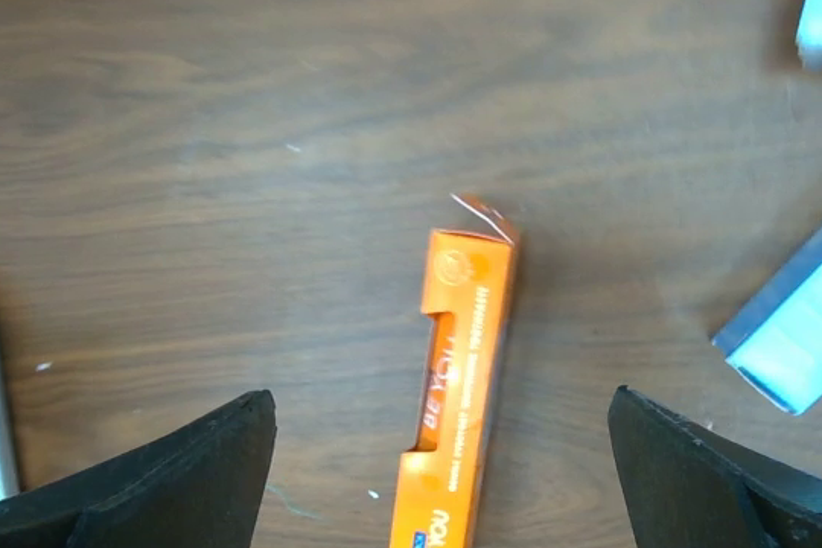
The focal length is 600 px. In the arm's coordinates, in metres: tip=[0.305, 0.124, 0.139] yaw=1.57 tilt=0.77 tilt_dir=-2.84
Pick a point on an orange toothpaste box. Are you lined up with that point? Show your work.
Orange toothpaste box: pixel (469, 276)
Where the gripper would land if it went straight down: (520, 330)
Gap right in the image ≈ -0.014 m
Gap up in the image ≈ 0.026 m
Image right, in the arm's axes = (cos(yaw), sin(yaw)) = (cos(1.57), sin(1.57)) = (0.001, 1.000)
Image up, in the arm's axes = (-sin(yaw), cos(yaw)) = (-1.000, 0.001)
Move = gap right × image right + gap up × image up = -0.014 × (0.001, 1.000) + 0.026 × (-1.000, 0.001) = (-0.026, -0.014) m
New position = tip + move = (0.305, 0.124) + (-0.026, -0.014) = (0.279, 0.110) m
Distance to move = √((-0.026)² + (-0.014)²) = 0.030 m
Lined up (within 0.02 m)? 0.030 ≥ 0.02, so no
